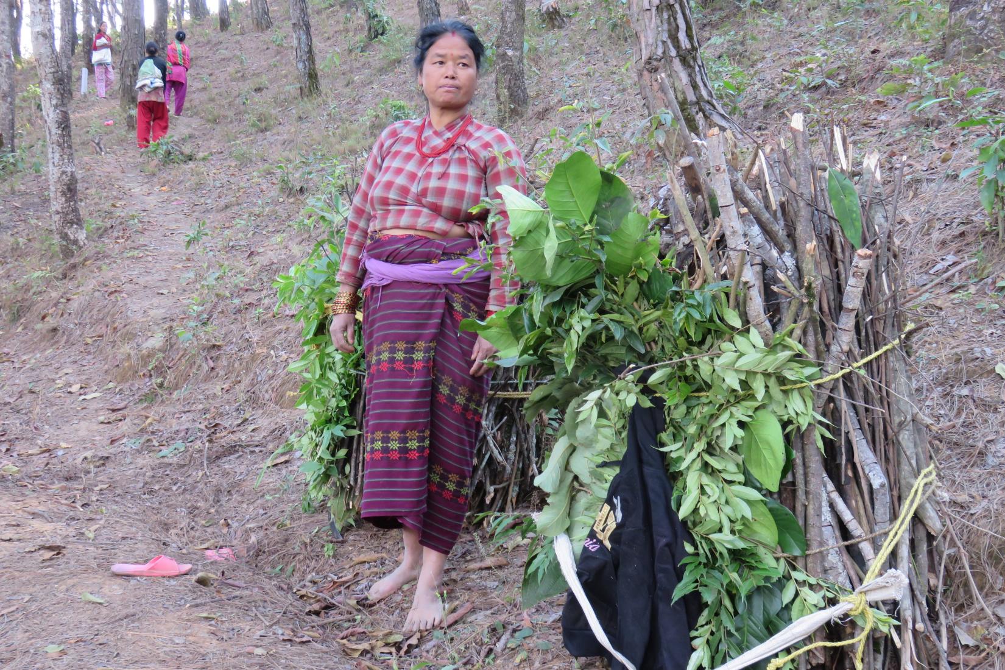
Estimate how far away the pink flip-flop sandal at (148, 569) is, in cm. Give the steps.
Opposite edges: (111, 566), (191, 566)
Physical size ≈ 31.6 cm
Size in the image = 191 − 111 = 80 px
Focal length ≈ 770 px
Distance from the camera = focal length × physical size / size in the image = 770 × 31.6 / 80 = 304.1 cm
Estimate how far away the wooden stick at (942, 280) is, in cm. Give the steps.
Opposite edges: (900, 304), (975, 257)
Physical size ≈ 42.9 cm
Size in the image = √((975 − 900)² + (304 − 257)²) = 89 px
Distance from the camera = focal length × physical size / size in the image = 770 × 42.9 / 89 = 371.2 cm
